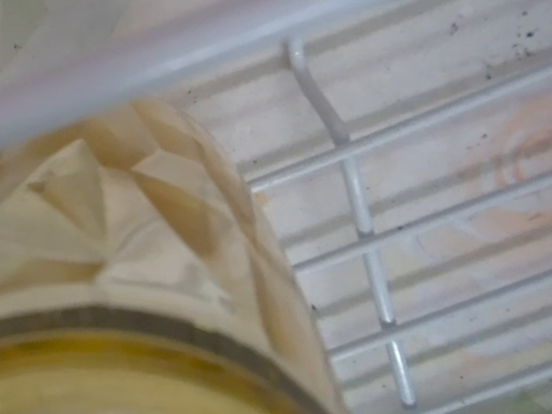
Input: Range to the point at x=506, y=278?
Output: 209 mm.
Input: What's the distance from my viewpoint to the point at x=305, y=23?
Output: 45 mm.
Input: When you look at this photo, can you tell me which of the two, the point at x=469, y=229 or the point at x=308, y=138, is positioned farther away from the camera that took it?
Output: The point at x=469, y=229.
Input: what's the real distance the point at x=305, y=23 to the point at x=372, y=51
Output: 132 mm.
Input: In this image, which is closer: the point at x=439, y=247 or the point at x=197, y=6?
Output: The point at x=197, y=6.
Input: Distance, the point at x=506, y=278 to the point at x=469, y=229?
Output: 21 mm.
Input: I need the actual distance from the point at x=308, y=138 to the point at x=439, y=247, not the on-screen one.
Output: 55 mm.
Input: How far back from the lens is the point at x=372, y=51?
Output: 172 mm.
